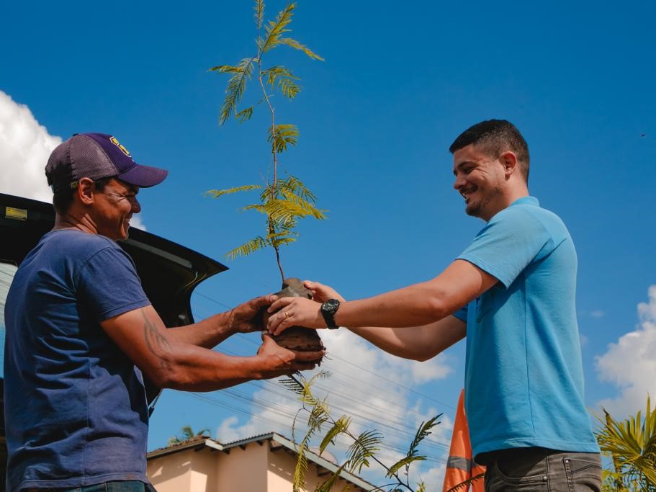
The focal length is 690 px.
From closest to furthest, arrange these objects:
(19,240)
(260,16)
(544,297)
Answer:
1. (544,297)
2. (260,16)
3. (19,240)

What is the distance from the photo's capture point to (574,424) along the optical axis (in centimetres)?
236

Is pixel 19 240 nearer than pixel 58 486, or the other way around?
pixel 58 486

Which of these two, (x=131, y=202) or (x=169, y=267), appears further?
(x=169, y=267)

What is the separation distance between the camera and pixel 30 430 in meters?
2.11

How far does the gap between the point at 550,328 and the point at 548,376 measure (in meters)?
0.17

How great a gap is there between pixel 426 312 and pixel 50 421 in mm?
1322

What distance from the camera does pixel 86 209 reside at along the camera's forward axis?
8.34 ft

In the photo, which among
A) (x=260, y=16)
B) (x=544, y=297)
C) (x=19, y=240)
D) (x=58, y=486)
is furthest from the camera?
(x=19, y=240)

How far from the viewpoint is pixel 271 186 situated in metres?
4.25

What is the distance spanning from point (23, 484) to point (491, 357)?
1.58 meters

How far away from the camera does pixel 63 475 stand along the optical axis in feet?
6.61

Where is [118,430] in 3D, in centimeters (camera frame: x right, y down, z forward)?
(-65, 57, 210)

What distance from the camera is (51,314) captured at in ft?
7.25

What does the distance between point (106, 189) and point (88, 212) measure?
107 mm

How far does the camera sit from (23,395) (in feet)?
7.15

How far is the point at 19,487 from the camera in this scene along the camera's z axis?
2057 millimetres

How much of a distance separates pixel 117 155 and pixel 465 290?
1.40 m

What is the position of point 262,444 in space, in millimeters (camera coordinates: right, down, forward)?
(-1626, 4930, 16997)

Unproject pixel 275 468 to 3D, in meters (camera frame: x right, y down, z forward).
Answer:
(-1.30, 5.49, 16.91)

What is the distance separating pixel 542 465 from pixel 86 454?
146 centimetres

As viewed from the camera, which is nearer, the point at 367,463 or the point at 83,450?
the point at 83,450

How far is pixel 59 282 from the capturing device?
2226 mm
